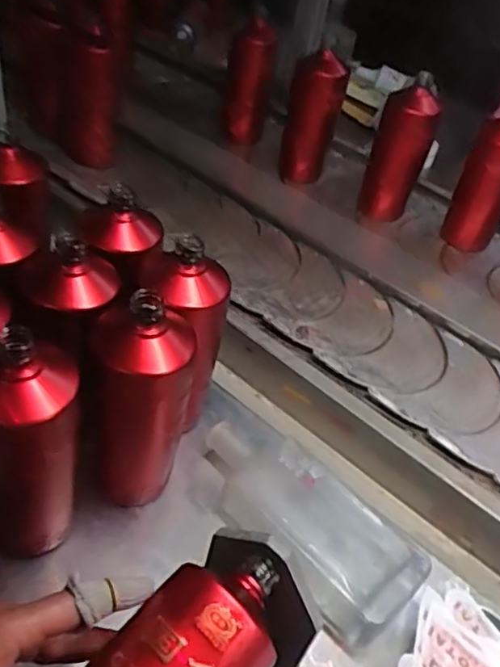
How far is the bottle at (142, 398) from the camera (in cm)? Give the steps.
Endpoints: (142, 289), (142, 506)
Actual span ~ 18.3 cm
Span in the image = 506 - 289 = 217 px
Focal length ~ 610 px
Depth = focal length * actual span / span in the image = 610 * 18.3 / 217 = 51.4 cm
